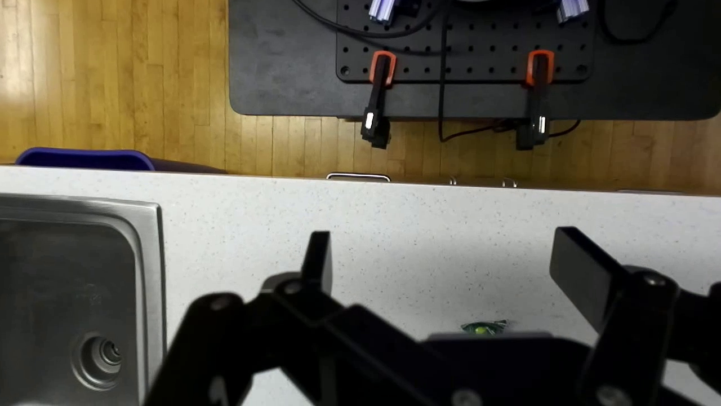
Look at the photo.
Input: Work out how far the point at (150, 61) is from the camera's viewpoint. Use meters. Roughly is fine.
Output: around 1.49 meters
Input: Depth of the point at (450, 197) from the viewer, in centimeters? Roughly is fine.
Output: around 53 centimeters
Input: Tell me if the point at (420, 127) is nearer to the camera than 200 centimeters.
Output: yes
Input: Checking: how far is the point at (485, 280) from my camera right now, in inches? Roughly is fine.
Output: around 21 inches
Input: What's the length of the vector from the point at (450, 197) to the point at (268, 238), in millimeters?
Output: around 252 millimeters
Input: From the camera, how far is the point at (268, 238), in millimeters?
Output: around 565 millimeters
